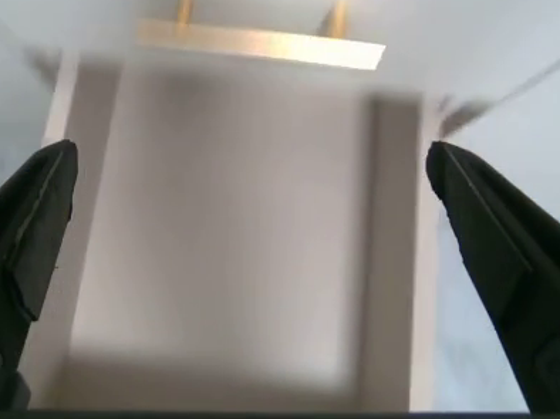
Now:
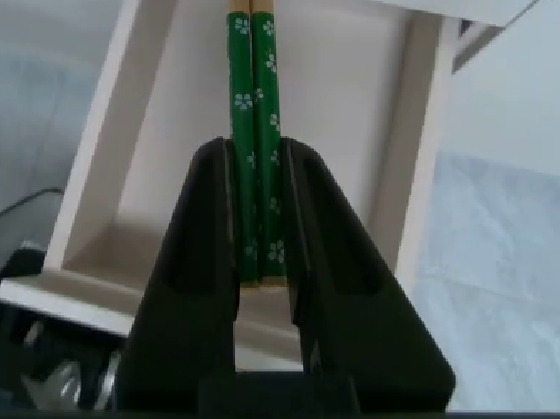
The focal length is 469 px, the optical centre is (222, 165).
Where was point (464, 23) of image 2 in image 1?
[445, 99]
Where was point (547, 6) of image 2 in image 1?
[544, 84]
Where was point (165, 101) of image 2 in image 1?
[115, 202]
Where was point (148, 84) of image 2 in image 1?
[93, 187]
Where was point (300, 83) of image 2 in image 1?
[266, 165]
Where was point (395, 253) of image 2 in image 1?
[405, 374]
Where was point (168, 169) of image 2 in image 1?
[126, 282]
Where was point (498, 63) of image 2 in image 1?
[483, 133]
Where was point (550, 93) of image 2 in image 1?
[538, 153]
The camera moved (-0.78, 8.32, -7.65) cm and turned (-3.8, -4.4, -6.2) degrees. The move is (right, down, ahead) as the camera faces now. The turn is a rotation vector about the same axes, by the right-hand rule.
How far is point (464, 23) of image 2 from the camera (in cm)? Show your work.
Match in image 1: (445, 99)
Lens distortion: small
Corrected for the turn = (445, 99) rotated by (3.8, 4.4, 6.2) degrees = (501, 91)
Parallax in y = 91 - 23 = 68 px
Pixels from centre = 91 - 165 = -74 px
Depth = (focal length * move down - pixels from centre * move ahead) / parallax = (469 * 8.32 - (-74) * (-7.65)) / 68 = (3902.08 - 566.1) / 68 = 3335.98 / 68 = 49.1 cm
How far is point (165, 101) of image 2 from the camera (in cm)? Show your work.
Match in image 1: (115, 202)
Lens distortion: small
Corrected for the turn = (115, 202) rotated by (3.8, 4.4, 6.2) degrees = (151, 161)
Parallax in y = 161 - 101 = 60 px
Pixels from centre = 161 - 165 = -4 px
Depth = (focal length * move down - pixels from centre * move ahead) / parallax = (469 * 8.32 - (-4) * (-7.65)) / 60 = (3902.08 - 30.6) / 60 = 3871.48 / 60 = 64.5 cm
